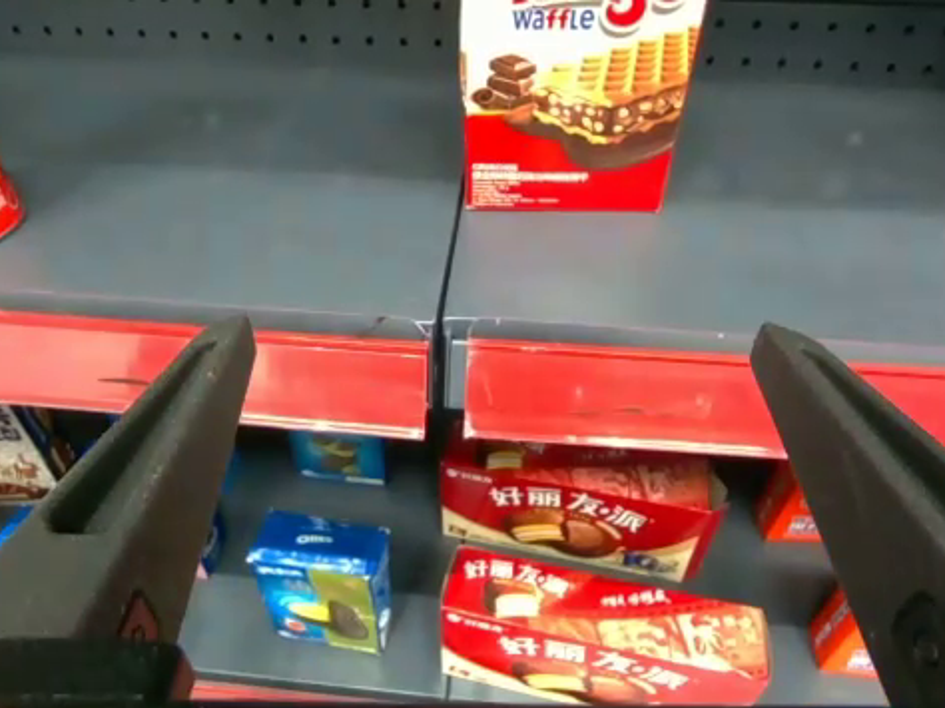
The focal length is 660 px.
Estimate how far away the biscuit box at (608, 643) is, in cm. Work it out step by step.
Real span ≈ 21.9 cm
Edges: (442, 608), (768, 678)
Span in pixels = √((768 - 442)² + (678 - 608)²) = 333 px
Depth = focal length · real span / span in pixels = 660 · 21.9 / 333 = 43.4 cm
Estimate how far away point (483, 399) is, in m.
0.244
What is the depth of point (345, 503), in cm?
62.6
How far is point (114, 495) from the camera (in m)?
0.083
